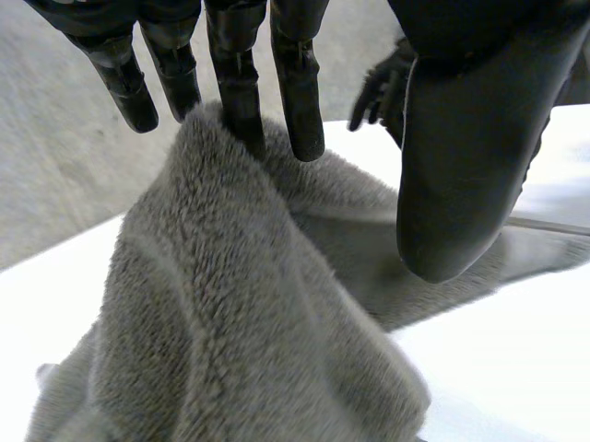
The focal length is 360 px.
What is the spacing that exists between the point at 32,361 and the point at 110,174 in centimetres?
38.8

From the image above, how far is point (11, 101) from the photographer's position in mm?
558

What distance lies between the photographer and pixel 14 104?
0.56m

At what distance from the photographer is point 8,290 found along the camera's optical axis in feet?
1.68

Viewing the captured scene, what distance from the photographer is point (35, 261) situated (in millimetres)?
579

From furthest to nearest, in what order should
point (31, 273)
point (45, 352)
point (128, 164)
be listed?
point (128, 164), point (31, 273), point (45, 352)

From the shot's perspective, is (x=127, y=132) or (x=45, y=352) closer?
(x=45, y=352)

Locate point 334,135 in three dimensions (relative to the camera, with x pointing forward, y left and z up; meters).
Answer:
(0.890, -0.094, 0.217)

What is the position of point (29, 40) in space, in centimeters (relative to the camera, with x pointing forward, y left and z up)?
(56.3, 41.8, 28.8)

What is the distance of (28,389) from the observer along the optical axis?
1.123 feet

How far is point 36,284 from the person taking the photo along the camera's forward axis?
513 mm

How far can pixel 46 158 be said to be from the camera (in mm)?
600

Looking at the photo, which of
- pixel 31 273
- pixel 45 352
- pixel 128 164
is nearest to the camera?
pixel 45 352

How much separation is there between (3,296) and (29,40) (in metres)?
0.40

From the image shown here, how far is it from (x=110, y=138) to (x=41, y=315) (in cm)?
35.1

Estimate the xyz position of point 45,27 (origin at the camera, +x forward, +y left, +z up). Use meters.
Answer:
(0.575, 0.401, 0.316)

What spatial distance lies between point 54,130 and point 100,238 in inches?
7.78

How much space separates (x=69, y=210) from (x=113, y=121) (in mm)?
181

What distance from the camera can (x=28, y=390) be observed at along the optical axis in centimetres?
34.0

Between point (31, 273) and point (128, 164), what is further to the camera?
point (128, 164)

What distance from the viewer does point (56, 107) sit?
60.0 centimetres

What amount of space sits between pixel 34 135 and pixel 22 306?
28.5cm
